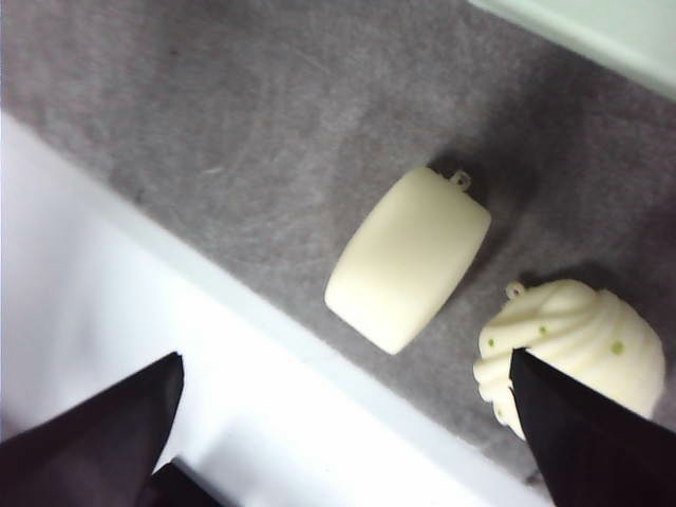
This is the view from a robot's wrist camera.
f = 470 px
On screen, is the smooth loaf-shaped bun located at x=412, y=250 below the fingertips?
No.
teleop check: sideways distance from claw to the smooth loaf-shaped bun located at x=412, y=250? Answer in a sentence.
The left/right displacement of the smooth loaf-shaped bun located at x=412, y=250 relative to the tool tip is 20 millimeters to the right.
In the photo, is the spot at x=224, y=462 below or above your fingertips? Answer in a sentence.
In the photo, the spot at x=224, y=462 is below the fingertips.
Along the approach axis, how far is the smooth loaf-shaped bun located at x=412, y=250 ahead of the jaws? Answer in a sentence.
Along the gripper's pointing direction, the smooth loaf-shaped bun located at x=412, y=250 lies ahead of the fingertips by 35 millimeters.
